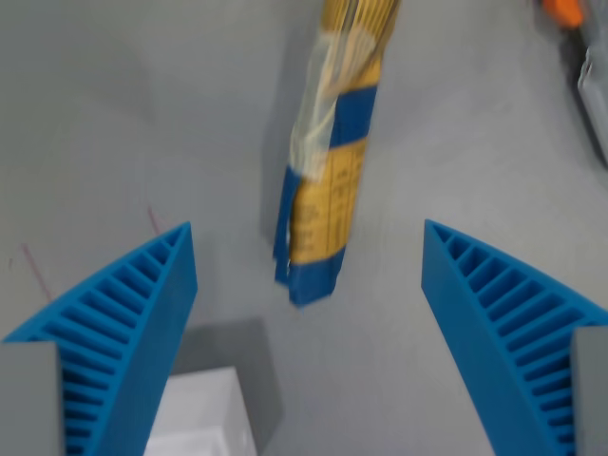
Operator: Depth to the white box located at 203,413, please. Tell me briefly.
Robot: About 27.8 cm.
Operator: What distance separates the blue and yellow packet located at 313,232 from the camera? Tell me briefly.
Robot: About 24.4 cm.
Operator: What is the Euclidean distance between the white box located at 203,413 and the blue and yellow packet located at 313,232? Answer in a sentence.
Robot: It comes to 10.8 cm.
